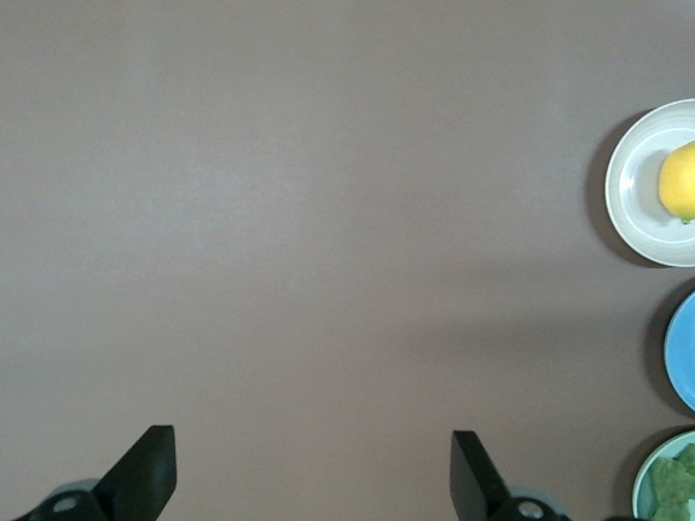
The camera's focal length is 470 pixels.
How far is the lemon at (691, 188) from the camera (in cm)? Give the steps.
Actual size ≈ 9.0 cm
Edges: (691, 142), (691, 220)
Size in the image = 220 - 142 = 78 px
Distance from the camera = focal length * actual size / size in the image = 470 * 9.0 / 78 = 54.2 cm
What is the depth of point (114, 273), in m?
0.618
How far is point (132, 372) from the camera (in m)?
0.630
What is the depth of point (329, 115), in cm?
58.7
